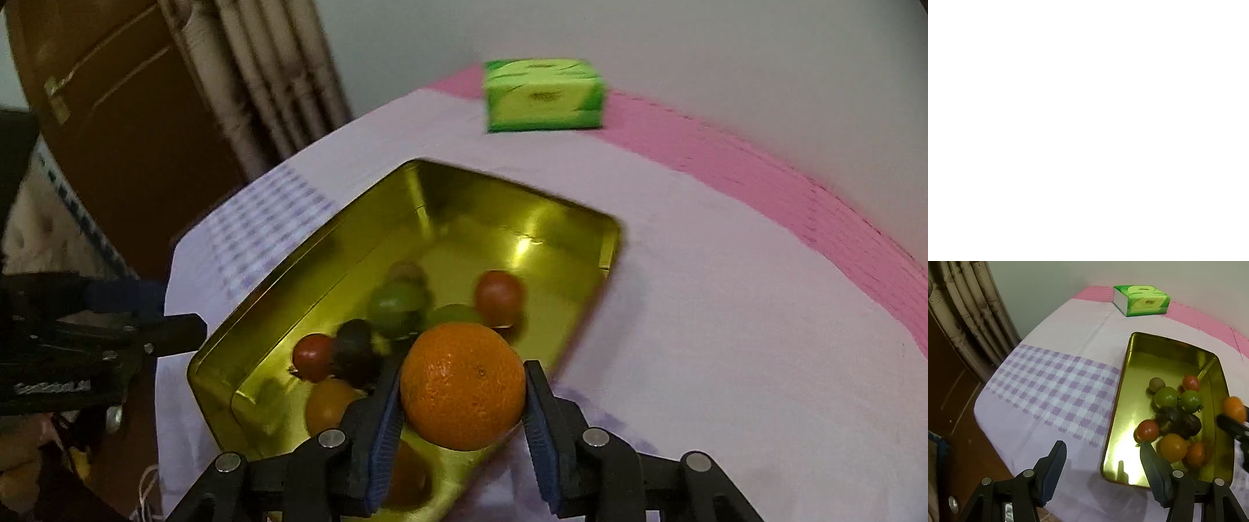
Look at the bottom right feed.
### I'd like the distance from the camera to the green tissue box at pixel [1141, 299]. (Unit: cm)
The depth is 31.1 cm.

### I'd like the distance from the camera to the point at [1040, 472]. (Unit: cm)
The depth is 7.7 cm.

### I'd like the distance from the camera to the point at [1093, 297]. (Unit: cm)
The depth is 43.3 cm.

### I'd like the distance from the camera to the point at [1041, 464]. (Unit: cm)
The depth is 8.4 cm.

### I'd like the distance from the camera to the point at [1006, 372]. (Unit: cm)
The depth is 29.2 cm.

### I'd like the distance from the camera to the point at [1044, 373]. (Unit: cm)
The depth is 27.5 cm.

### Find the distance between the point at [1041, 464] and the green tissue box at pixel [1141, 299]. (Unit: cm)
~38.9 cm

